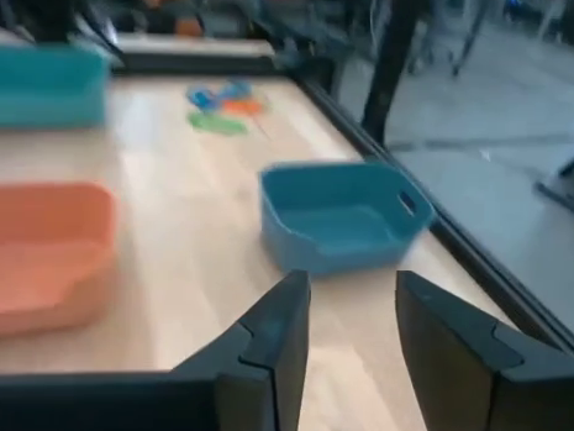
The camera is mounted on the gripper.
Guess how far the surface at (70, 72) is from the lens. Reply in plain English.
The estimated depth of the surface at (70, 72) from the camera is 20.9 inches.
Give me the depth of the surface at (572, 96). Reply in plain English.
Relative to the camera, the surface at (572, 96) sits at a depth of 150.9 inches.
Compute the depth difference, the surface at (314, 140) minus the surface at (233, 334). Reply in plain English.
Along the viewing axis, the surface at (314, 140) lies beyond the surface at (233, 334) by 19.4 inches.
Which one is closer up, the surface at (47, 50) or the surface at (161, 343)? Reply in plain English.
Of the surface at (47, 50) and the surface at (161, 343), the lower depth value goes to the surface at (161, 343).
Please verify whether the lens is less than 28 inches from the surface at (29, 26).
yes
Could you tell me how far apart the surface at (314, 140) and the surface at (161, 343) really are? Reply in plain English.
Going straight from the surface at (314, 140) to the surface at (161, 343) covers 14.2 inches.
